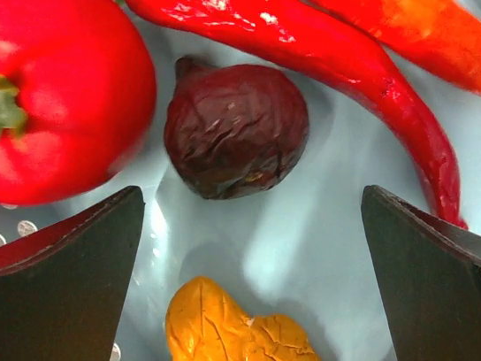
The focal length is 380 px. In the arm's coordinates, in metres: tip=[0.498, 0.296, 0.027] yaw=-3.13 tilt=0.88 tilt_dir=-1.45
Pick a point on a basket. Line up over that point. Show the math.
Basket: at (275, 241)
Spot straight below the gripper: (252, 192)
Error right in the picture: about 0.008 m
Error up in the picture: about -0.021 m
Picture right, in the arm's axes = (cos(yaw), sin(yaw)) = (cos(-3.13), sin(-3.13)) = (-1.000, -0.012)
Picture up, in the arm's axes = (-sin(yaw), cos(yaw)) = (0.012, -1.000)
Move = error right * picture right + error up * picture up = 0.008 * (-1.000, -0.012) + (-0.021) * (0.012, -1.000) = (-0.008, 0.021) m
Goal = tip + move = (0.498, 0.296) + (-0.008, 0.021) = (0.490, 0.317) m
Length of the move = sqrt((-0.008)^2 + 0.021^2) = 0.022 m
Lined up to begin with (within 0.02 m)? 0.022 >= 0.02, so no
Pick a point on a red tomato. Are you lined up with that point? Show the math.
Red tomato: at (46, 38)
Spot straight below the gripper: (252, 192)
Error right in the picture: about -0.049 m
Error up in the picture: about 0.049 m
Picture right, in the arm's axes = (cos(yaw), sin(yaw)) = (cos(-3.13), sin(-3.13)) = (-1.000, -0.012)
Picture up, in the arm's axes = (-sin(yaw), cos(yaw)) = (0.012, -1.000)
Move = error right * picture right + error up * picture up = -0.049 * (-1.000, -0.012) + 0.049 * (0.012, -1.000) = (0.050, -0.048) m
Goal = tip + move = (0.498, 0.296) + (0.050, -0.048) = (0.548, 0.248) m
Length of the move = sqrt(0.050^2 + (-0.048)^2) = 0.069 m
Lined up (within 0.02 m)? 0.069 >= 0.02, so no
